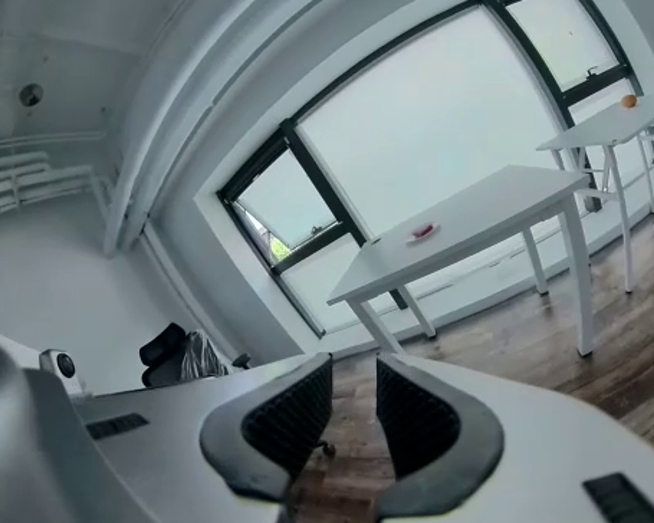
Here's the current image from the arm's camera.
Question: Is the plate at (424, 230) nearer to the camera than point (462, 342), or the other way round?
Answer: plate at (424, 230)

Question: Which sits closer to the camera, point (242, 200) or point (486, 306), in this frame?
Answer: point (486, 306)

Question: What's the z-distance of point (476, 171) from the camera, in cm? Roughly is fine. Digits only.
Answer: 115

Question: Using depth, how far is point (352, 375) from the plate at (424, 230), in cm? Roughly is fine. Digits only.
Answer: 124

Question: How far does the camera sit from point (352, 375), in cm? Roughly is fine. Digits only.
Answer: 151

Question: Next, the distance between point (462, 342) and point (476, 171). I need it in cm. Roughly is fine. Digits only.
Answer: 109

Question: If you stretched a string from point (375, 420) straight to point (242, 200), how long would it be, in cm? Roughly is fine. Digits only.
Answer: 200

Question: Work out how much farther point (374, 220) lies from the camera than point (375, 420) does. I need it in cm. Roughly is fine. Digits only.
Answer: 51

